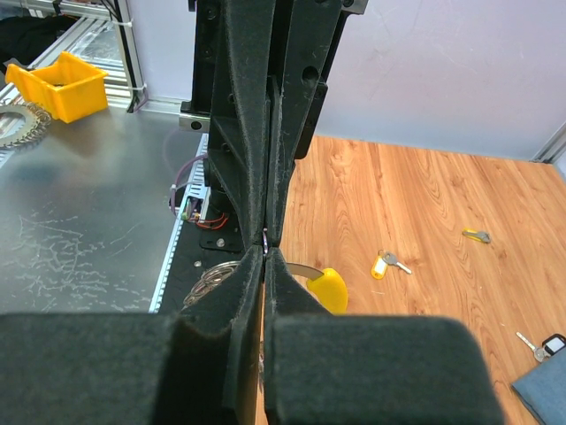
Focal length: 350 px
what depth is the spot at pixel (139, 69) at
around 750 millimetres

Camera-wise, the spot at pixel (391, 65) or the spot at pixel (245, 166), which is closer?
the spot at pixel (245, 166)

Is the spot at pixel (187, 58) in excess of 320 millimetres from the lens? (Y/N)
Y

